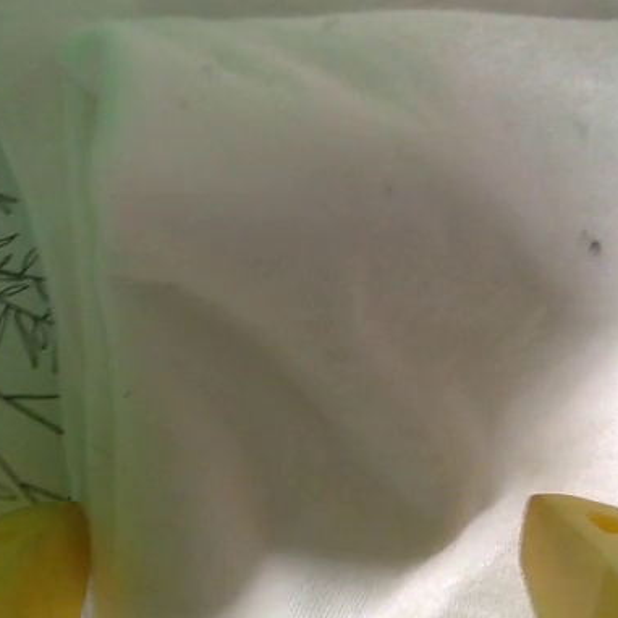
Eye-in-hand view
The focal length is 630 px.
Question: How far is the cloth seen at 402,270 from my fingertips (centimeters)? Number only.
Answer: 4.4

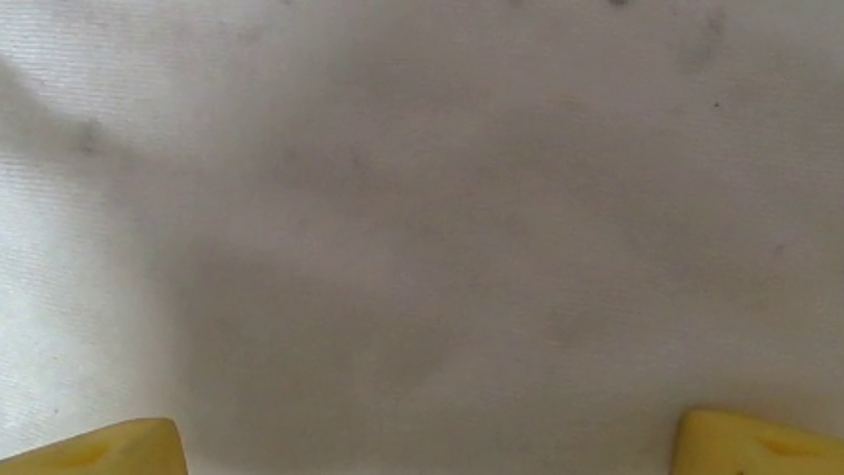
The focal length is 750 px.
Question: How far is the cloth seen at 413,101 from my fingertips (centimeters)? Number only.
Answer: 4.4

